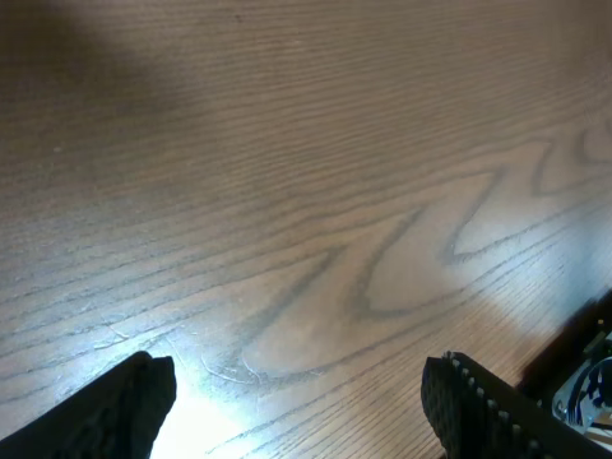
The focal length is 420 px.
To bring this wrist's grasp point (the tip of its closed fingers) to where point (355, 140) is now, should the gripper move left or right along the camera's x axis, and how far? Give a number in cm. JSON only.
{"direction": "right", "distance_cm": 3.4}

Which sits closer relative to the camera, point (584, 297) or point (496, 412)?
point (496, 412)

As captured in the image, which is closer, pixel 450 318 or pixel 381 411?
pixel 381 411

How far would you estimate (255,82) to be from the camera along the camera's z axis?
9.13 inches

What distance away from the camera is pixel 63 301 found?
0.183 m

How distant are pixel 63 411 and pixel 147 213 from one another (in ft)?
0.480

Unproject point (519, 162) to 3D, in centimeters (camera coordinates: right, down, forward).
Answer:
(19.6, -6.2, 38.1)

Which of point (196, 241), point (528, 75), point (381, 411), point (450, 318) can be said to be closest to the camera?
point (196, 241)

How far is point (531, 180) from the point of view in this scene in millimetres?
392

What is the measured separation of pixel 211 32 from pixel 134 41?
0.133 feet

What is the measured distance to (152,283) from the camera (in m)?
0.204

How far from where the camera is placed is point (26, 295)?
0.175 metres

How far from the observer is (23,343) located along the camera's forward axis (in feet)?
0.573

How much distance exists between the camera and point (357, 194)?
27.5cm

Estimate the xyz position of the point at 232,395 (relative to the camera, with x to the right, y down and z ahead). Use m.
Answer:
(-0.041, 0.093, 0.230)

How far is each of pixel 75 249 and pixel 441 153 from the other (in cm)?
25.8

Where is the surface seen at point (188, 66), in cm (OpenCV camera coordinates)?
(-6.0, -8.3, 21.1)

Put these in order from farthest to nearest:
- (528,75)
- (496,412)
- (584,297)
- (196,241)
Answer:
(584,297)
(528,75)
(196,241)
(496,412)

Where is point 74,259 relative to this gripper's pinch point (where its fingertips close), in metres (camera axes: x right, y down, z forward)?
(-0.103, -0.020, 0.090)

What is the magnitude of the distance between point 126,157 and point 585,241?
1.566 feet

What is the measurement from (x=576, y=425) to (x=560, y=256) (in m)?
0.162

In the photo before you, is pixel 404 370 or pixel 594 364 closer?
pixel 404 370

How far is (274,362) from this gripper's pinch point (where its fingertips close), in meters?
0.156

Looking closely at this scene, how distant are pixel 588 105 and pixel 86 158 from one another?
499 mm

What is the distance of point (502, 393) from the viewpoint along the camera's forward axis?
73 millimetres

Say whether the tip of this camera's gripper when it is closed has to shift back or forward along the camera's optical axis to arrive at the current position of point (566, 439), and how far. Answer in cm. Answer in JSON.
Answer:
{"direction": "back", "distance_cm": 3.6}

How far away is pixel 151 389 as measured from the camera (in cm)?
9.2
